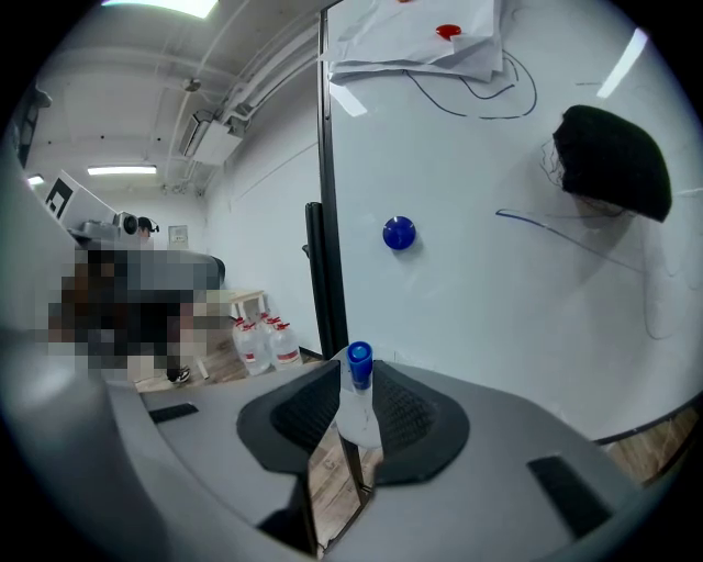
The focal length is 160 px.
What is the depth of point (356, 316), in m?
0.188
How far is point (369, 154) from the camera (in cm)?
14.5
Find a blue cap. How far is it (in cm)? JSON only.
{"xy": [399, 231], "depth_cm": 13.6}
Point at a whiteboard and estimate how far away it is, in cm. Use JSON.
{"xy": [484, 273], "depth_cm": 11.3}
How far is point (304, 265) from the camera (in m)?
1.539
